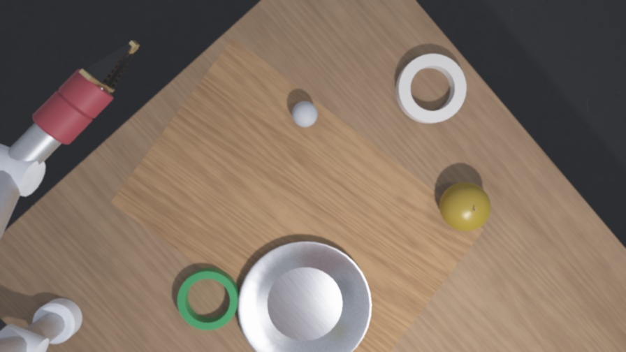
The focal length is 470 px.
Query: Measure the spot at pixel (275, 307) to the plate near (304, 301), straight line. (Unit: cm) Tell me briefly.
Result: That's roughly 5.1 cm.
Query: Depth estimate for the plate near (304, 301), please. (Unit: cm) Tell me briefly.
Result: About 82.5 cm from the camera.
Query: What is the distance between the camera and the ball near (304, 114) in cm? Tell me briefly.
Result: Approximately 76.8 cm.
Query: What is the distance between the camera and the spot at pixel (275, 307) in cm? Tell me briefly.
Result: Somewhere near 82.4 cm.
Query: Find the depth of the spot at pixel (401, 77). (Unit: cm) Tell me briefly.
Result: Somewhere near 79.0 cm.
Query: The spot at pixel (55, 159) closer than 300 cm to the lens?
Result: yes
